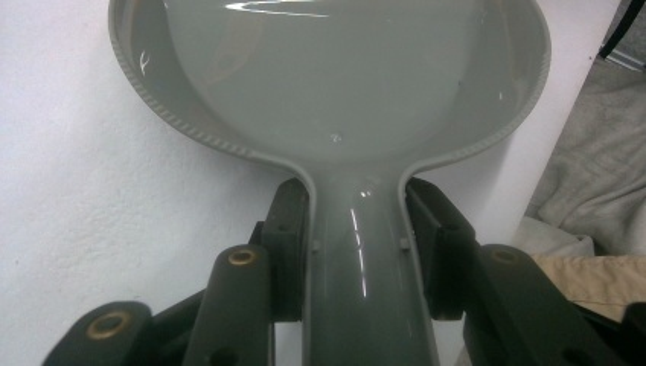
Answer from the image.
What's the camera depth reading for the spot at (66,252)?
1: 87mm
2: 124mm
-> 2
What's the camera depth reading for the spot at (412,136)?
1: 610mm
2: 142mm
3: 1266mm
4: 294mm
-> 2
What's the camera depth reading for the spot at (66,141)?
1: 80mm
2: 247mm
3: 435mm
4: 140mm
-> 4
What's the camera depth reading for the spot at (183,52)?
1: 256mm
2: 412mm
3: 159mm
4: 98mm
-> 3
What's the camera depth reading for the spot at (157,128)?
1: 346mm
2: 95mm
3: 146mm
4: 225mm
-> 3
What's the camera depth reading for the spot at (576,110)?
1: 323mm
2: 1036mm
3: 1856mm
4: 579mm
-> 1
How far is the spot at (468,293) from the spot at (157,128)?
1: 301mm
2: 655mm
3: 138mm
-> 3
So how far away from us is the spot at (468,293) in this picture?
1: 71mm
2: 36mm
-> 1
